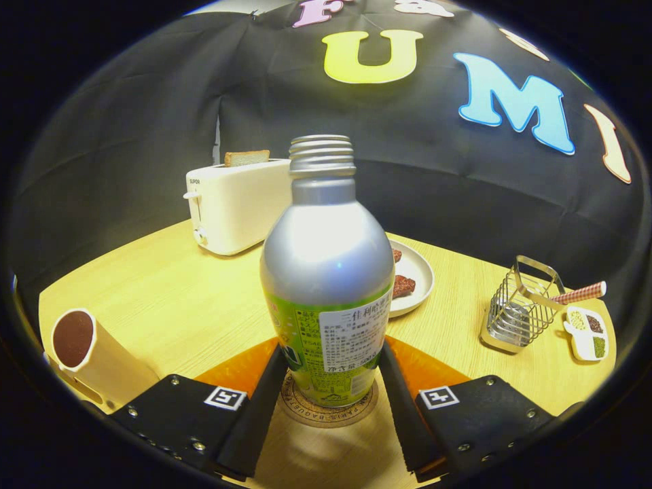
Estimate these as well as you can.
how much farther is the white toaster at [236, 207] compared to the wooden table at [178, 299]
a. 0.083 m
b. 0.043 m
a
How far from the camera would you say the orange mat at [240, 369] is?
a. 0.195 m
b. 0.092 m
b
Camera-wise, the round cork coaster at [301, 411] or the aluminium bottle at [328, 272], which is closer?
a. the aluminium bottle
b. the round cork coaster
a
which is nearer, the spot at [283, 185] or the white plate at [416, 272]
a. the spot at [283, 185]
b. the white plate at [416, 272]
b
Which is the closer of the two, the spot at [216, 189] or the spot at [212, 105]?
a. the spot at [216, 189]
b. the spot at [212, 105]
a
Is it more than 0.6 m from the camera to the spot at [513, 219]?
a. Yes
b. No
b
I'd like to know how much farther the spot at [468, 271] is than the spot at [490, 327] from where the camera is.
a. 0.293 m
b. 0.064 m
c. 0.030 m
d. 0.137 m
d
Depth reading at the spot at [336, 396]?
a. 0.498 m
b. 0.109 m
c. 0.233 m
b
